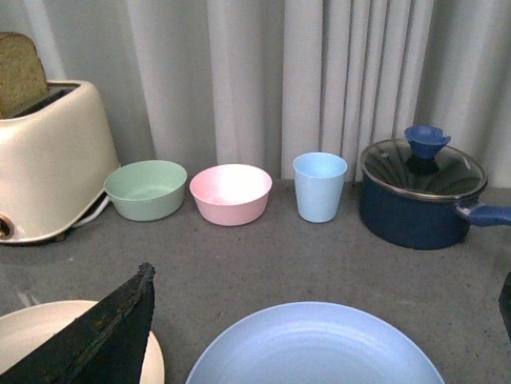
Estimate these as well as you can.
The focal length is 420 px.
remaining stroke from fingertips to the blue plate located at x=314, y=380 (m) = 0.166
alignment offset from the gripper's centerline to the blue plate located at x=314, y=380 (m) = right: 0.015 / down: 0.270
